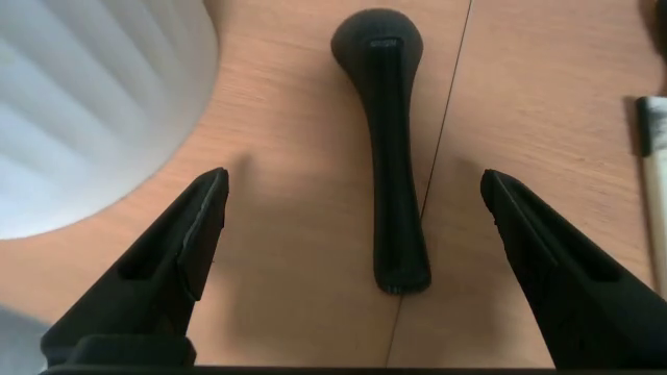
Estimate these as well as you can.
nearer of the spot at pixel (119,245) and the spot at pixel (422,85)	spot at pixel (119,245)
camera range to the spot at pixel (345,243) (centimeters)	16
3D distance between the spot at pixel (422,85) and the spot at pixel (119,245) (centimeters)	17
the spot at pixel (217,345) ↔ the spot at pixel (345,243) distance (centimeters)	7
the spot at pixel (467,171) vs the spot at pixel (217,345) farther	spot at pixel (467,171)
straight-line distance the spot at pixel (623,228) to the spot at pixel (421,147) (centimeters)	10
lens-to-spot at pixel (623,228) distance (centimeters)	15
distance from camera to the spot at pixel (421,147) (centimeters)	17
